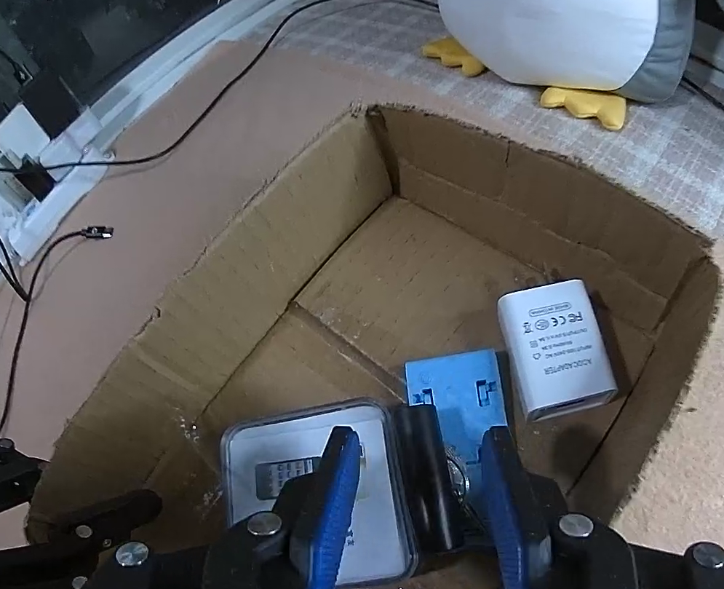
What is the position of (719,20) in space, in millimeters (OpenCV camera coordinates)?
(271, -229, 221)

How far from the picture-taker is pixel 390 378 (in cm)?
19.0

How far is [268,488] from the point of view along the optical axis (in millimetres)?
154

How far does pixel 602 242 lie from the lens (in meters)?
0.159

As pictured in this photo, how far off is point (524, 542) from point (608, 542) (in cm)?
1.6

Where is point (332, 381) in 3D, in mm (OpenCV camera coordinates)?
(-13, 39, 199)

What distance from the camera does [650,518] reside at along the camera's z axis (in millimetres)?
133

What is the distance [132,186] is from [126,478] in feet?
0.822

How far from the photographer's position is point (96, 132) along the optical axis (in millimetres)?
376

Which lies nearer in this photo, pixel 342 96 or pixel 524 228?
pixel 524 228

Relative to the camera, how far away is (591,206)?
0.151 meters

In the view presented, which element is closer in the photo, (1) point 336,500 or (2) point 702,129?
(1) point 336,500

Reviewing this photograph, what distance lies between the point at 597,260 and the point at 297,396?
0.471 feet

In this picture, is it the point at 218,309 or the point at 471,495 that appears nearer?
the point at 471,495

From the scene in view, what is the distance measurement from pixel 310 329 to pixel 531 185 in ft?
0.394

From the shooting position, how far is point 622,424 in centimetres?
13.9

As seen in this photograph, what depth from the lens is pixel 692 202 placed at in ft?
0.638

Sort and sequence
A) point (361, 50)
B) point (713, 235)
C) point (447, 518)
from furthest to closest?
point (361, 50), point (713, 235), point (447, 518)

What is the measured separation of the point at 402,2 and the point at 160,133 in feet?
0.872

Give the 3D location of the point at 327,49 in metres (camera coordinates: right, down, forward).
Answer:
(-0.037, -0.223, 0.366)

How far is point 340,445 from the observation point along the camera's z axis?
107 millimetres

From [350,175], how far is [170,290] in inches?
3.89

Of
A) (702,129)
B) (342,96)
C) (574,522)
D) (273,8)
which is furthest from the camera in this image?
(273,8)
